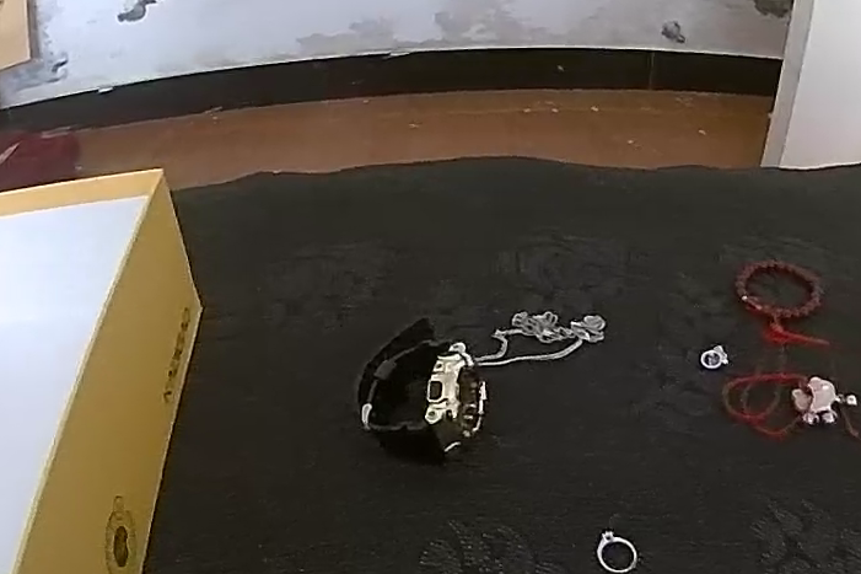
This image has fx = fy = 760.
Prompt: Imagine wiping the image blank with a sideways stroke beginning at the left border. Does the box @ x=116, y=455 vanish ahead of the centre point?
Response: yes

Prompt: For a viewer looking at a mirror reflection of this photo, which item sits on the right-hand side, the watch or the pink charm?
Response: the watch

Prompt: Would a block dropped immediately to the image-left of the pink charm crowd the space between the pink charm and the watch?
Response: yes

